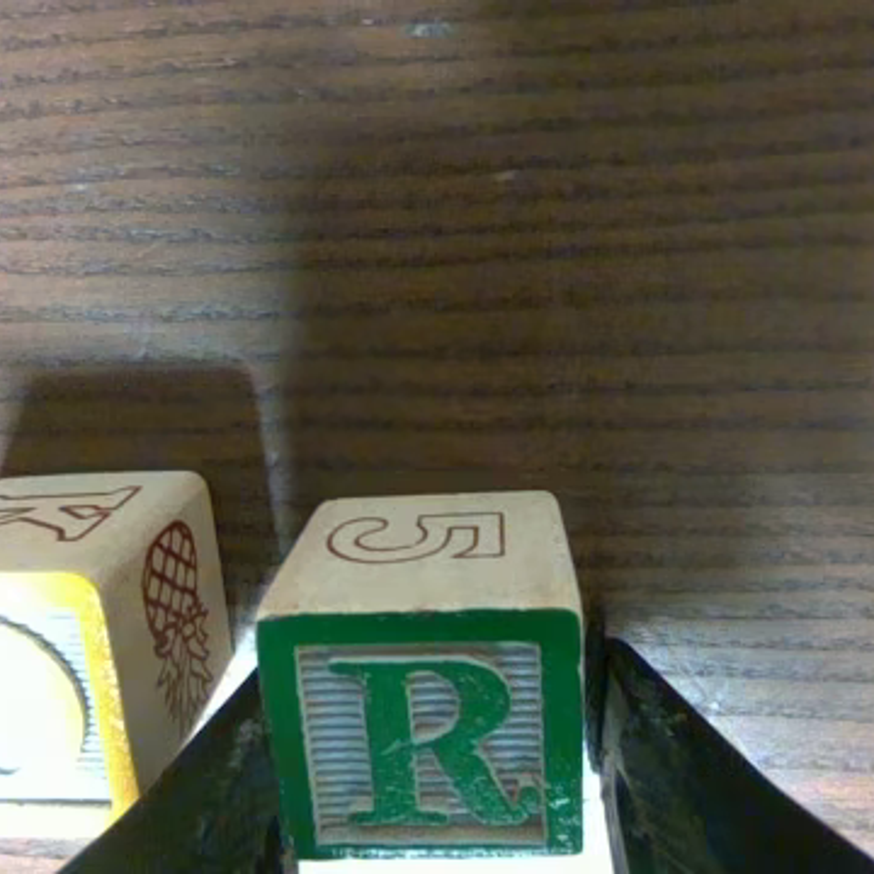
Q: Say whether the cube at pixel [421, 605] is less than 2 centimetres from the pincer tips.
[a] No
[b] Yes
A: a
